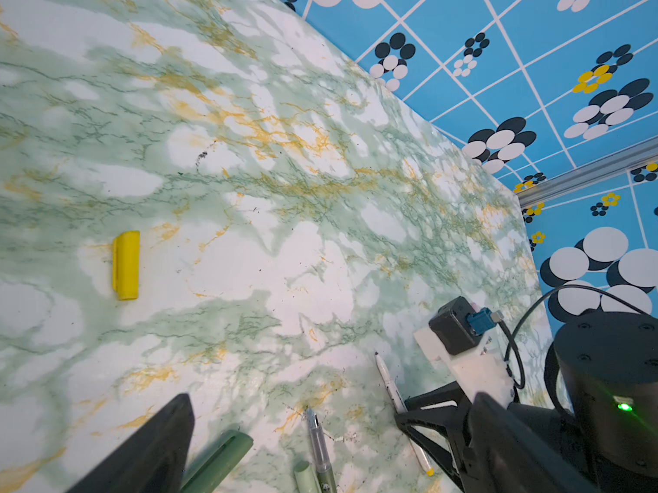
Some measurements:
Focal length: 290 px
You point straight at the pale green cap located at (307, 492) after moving 2 centimeters to the left and 17 centimeters down.
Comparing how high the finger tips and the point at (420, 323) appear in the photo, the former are lower.
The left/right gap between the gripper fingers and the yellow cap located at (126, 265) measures 13 centimeters to the left.
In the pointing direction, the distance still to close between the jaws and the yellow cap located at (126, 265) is 10 centimeters.
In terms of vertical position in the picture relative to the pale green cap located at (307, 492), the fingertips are further up.
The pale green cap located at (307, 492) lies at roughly 22 centimeters from the camera.
